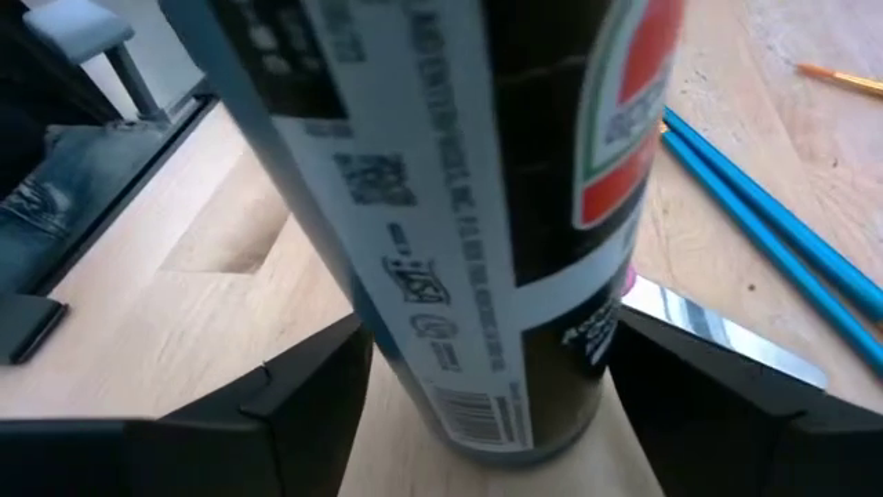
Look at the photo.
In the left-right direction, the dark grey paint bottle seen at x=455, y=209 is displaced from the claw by 0.4 in left.
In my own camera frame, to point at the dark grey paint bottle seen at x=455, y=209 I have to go up.
